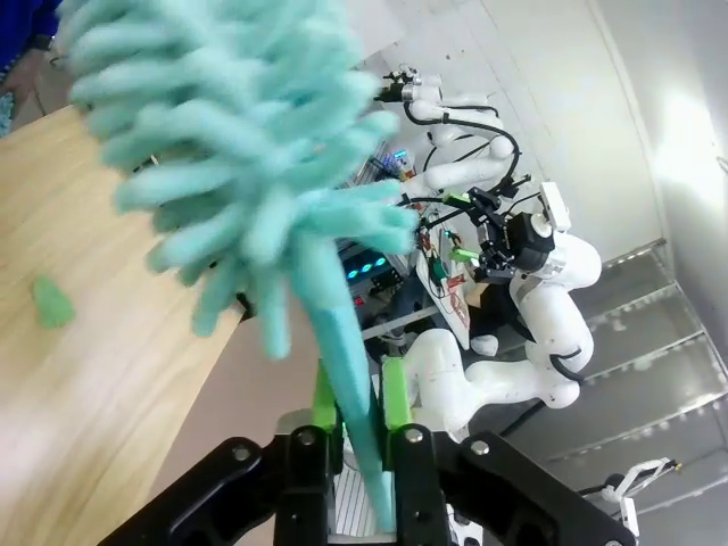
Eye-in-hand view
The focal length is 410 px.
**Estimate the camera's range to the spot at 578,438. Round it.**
~9 ft

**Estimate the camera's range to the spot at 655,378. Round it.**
~9 ft

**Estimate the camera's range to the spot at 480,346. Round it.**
~8 ft

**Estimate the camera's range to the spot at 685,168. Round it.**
~8 ft

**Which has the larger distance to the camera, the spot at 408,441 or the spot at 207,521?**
the spot at 408,441

